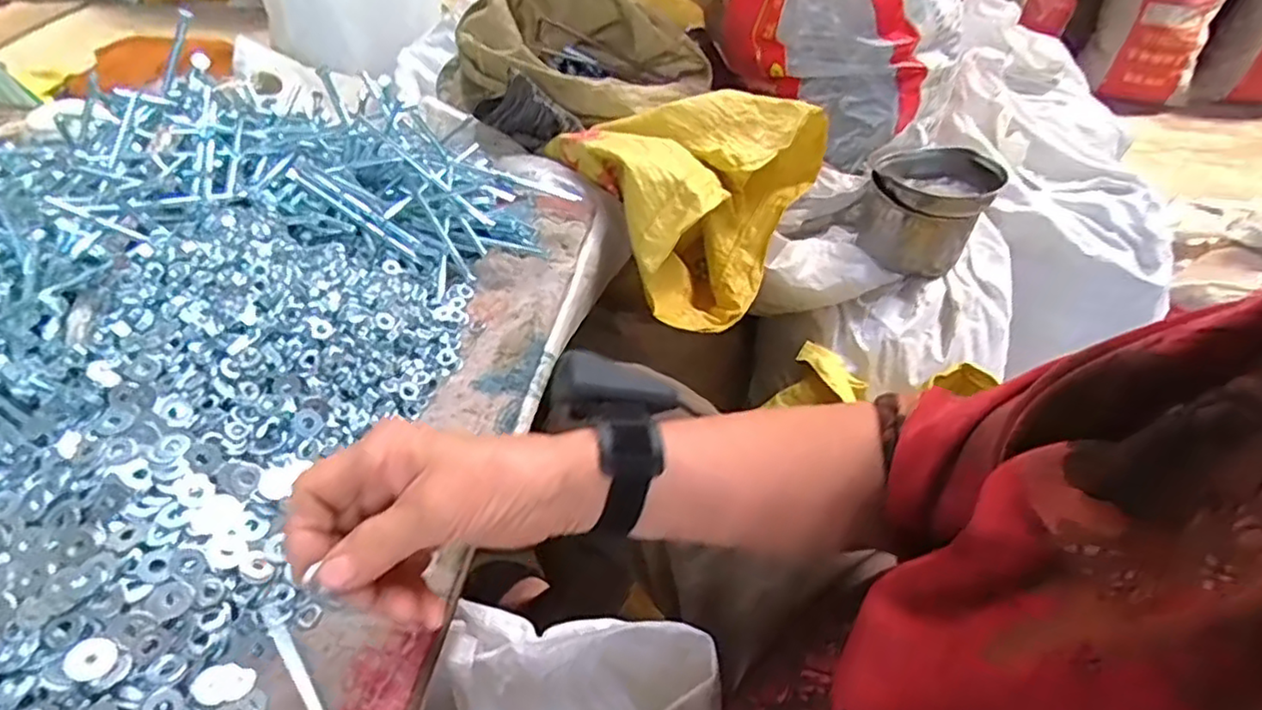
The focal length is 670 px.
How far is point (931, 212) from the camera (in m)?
0.79
